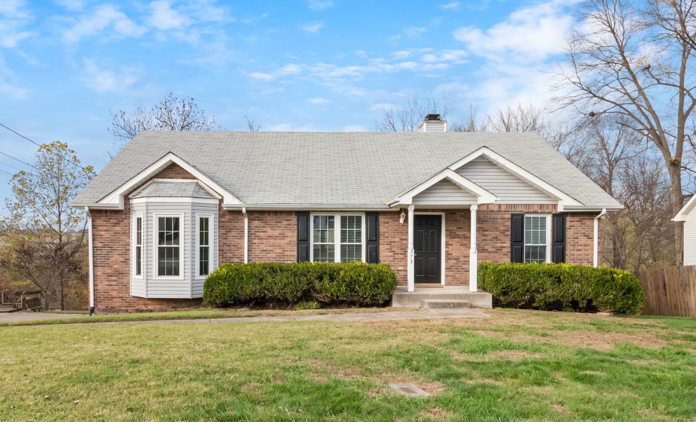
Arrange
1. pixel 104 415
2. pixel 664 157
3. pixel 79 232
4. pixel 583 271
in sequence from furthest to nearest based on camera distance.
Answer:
1. pixel 79 232
2. pixel 664 157
3. pixel 583 271
4. pixel 104 415

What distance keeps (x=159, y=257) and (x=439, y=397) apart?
10.2 meters

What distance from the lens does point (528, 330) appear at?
892 centimetres

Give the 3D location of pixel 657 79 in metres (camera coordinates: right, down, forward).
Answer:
(13.62, -5.78, 20.98)

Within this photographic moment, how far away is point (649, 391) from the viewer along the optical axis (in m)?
5.02

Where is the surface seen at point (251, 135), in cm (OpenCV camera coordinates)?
(-365, -286, 1809)

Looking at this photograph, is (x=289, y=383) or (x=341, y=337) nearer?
(x=289, y=383)

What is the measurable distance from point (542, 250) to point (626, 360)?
792 centimetres

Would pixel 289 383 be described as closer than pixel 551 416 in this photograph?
No

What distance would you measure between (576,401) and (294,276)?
8648 mm

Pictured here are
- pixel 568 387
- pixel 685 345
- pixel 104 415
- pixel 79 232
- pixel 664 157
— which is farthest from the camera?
pixel 79 232

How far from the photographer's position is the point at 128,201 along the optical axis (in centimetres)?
1359

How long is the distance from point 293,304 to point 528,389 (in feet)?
27.7

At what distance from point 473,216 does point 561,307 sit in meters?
3.33

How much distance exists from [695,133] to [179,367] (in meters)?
25.1

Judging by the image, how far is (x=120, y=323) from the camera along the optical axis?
10.4m

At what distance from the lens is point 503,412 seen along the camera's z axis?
438 centimetres

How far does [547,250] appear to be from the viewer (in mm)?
14156

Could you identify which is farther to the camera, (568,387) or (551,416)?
(568,387)

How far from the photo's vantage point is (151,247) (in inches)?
509

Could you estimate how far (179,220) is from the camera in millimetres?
12961

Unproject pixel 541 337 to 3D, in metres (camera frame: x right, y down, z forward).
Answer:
(3.35, 2.19, 8.28)

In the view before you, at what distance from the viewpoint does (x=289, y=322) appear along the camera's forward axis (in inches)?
384
